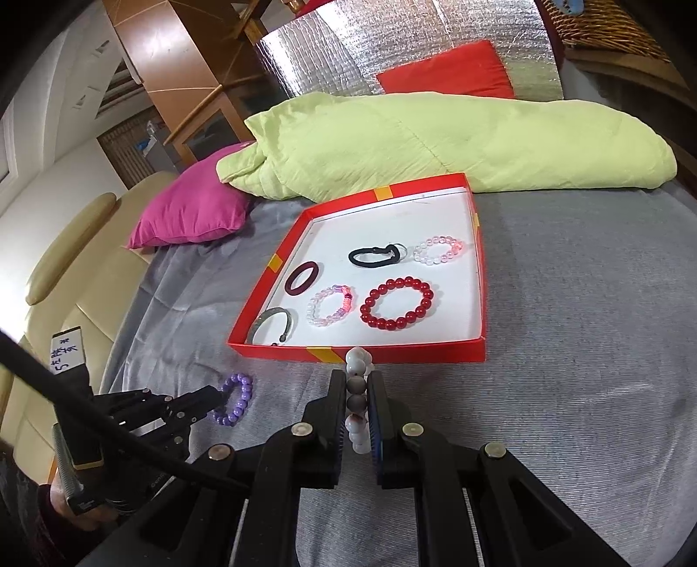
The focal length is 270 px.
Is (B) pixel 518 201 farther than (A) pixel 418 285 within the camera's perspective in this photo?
Yes

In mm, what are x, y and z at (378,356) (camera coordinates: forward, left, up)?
(204, -20, -38)

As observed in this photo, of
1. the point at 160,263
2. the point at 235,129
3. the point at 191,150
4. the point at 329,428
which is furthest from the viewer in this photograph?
the point at 191,150

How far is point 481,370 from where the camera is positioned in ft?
0.571

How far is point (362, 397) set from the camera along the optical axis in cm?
12.0

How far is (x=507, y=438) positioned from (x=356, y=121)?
0.433 metres

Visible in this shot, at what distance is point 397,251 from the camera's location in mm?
265

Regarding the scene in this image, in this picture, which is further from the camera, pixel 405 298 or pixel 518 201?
pixel 518 201

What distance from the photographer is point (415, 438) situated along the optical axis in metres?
0.070

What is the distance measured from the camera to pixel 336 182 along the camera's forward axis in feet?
1.319

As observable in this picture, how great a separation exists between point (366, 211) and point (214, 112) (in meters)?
0.829

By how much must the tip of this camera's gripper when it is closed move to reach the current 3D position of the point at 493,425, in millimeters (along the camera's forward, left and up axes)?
(16, -90, -40)

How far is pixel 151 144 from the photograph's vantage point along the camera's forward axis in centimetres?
272.3

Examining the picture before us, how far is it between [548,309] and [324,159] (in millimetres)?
374

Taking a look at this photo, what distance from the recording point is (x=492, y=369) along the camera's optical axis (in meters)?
0.170

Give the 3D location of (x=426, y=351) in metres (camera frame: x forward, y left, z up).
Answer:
(0.183, -0.052, -0.031)

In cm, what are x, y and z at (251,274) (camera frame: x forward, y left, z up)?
(42.7, 17.1, 5.6)

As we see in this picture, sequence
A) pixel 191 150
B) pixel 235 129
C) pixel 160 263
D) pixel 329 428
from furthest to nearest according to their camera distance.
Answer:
pixel 191 150
pixel 235 129
pixel 160 263
pixel 329 428

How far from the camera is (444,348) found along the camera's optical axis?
0.174 m

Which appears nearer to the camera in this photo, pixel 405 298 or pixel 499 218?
pixel 405 298

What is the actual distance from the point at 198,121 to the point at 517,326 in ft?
3.800

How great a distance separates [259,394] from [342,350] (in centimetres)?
10.7

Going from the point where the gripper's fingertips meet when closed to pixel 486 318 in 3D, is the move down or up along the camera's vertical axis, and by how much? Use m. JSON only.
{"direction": "up", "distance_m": 0.028}

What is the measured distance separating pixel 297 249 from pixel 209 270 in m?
0.290

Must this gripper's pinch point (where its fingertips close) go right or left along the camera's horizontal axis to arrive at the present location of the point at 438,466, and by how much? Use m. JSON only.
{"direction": "right", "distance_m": 0.021}

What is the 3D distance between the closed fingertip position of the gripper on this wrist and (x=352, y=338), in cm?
11.3

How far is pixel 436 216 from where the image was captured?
309mm
